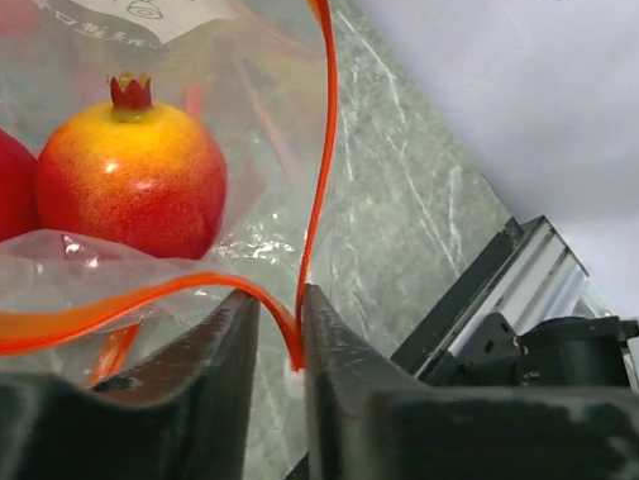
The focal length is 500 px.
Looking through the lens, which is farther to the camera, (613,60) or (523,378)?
(613,60)

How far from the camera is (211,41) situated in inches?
17.11

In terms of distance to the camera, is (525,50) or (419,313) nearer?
(419,313)

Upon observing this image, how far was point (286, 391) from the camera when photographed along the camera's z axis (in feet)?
1.125

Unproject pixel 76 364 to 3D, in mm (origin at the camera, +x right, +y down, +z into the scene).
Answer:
(-140, 71, 278)

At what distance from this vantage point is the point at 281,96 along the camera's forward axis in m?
0.458

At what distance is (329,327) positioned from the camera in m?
0.106

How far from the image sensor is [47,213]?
0.168 metres

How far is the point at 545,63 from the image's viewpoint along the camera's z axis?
53.8 cm

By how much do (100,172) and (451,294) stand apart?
0.384m

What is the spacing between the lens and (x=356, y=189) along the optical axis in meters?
0.461

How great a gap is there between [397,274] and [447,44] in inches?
12.26

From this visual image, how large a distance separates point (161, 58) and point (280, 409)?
28.7cm

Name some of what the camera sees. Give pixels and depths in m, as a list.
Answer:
- red-yellow ball (130, 177): 0.162 m

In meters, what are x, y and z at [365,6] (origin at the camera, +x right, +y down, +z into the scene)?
(0.058, -0.299, 0.633)

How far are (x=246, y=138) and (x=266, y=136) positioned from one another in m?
0.021

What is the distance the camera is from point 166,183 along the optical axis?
16.6 centimetres

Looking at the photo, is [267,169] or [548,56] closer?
[267,169]
